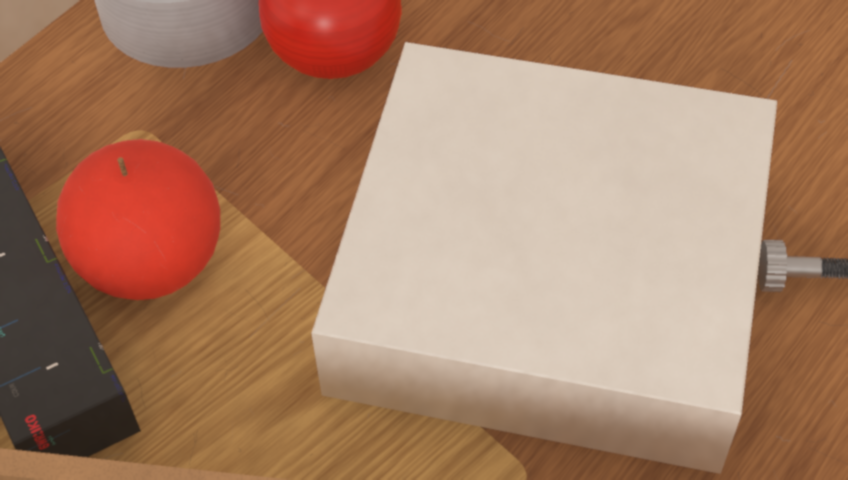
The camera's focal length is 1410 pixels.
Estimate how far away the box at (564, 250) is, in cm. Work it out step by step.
True span: about 17.7 cm
Edges: (351, 209), (755, 288)
Span in pixels = sqrt((755 - 351)^2 + (288 - 209)^2) = 412 px
Depth = focal length * true span / span in pixels = 1410 * 17.7 / 412 = 60.6 cm
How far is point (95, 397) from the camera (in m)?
0.588
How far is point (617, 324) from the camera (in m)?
0.583
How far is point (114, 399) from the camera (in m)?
0.590
